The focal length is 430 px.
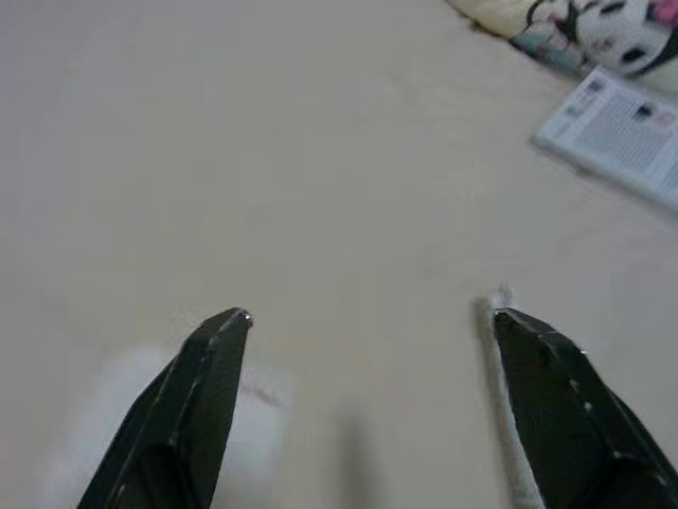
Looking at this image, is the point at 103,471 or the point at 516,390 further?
the point at 516,390

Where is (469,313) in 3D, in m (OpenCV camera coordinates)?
(0.082, 0.039, 0.278)

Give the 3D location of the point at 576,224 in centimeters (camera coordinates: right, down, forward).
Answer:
(19.7, -2.4, 36.2)

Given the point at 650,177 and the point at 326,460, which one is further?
the point at 650,177

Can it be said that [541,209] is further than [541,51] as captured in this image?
No

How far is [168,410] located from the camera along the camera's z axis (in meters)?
0.07

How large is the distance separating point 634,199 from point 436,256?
0.22 meters

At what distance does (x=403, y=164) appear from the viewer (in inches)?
15.11

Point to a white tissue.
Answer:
(256, 435)

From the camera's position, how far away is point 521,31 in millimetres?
540

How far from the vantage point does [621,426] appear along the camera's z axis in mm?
68

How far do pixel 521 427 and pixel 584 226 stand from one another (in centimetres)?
32.0

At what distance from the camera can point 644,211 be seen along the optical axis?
1.268ft

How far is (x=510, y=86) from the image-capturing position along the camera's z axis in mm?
514

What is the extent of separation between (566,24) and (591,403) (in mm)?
563

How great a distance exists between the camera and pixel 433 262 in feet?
1.00

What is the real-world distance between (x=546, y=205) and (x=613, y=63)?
239mm

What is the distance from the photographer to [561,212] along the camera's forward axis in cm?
37.1
